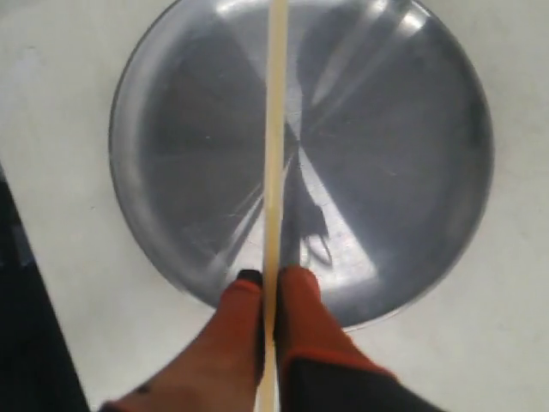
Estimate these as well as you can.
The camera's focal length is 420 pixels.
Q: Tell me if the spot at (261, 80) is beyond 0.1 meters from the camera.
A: Yes.
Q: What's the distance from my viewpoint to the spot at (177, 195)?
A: 0.306 meters.
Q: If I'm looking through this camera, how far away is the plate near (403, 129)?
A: 0.305 meters.
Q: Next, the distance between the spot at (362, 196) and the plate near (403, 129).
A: 0.057 meters.
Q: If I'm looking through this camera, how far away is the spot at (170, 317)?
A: 0.298 meters.
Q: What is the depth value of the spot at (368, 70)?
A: 0.309 meters.
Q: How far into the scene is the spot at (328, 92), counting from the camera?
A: 0.311 meters.
